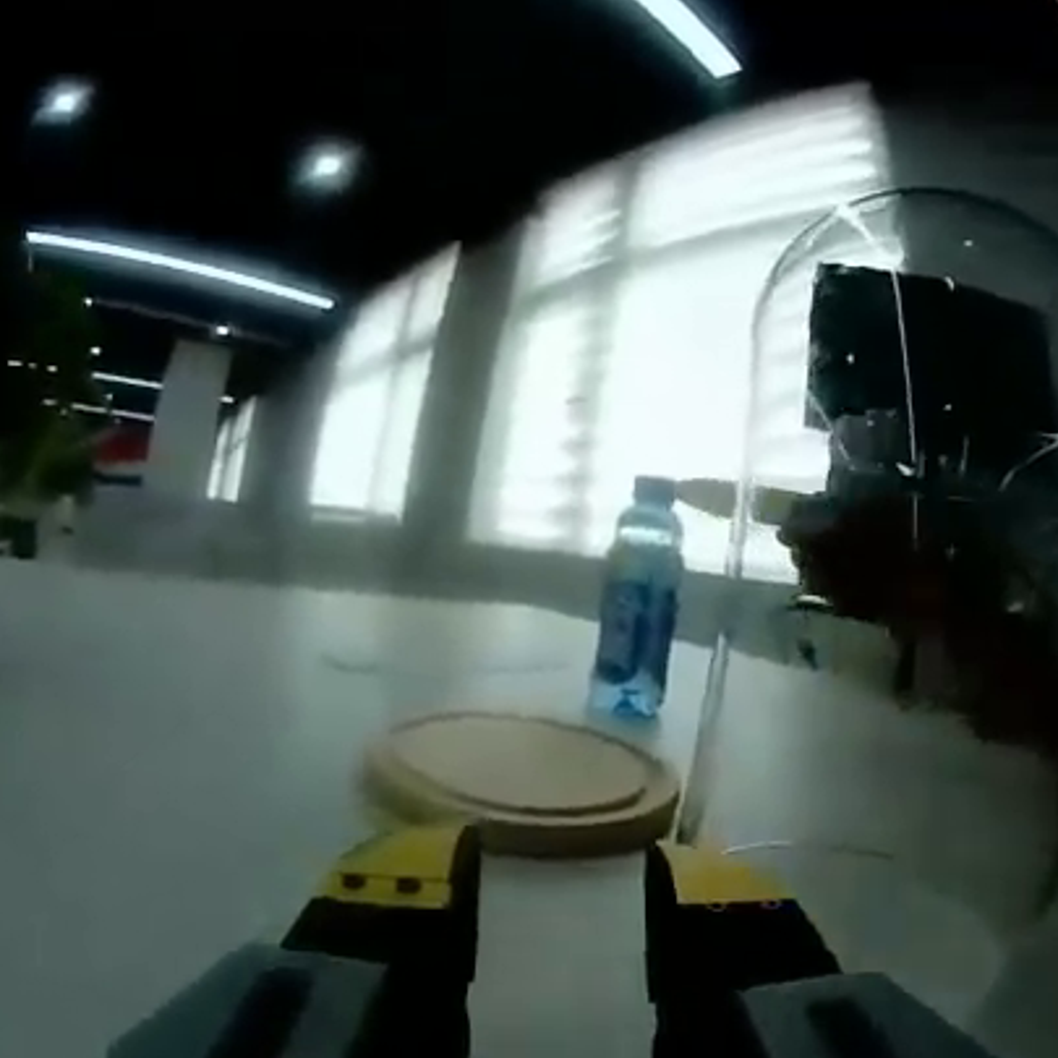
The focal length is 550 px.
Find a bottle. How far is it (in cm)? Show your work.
Location: (643, 557)
Endpoints: (604, 593), (677, 602)
Span in pixels = √((677 - 604)² + (602 - 593)²) = 74 px
Real span ≈ 6.4 cm
Depth = focal length × real span / span in pixels = 550 × 6.4 / 74 = 47.6 cm
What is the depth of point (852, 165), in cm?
120.9
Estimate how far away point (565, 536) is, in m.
1.954
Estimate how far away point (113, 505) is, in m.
0.754
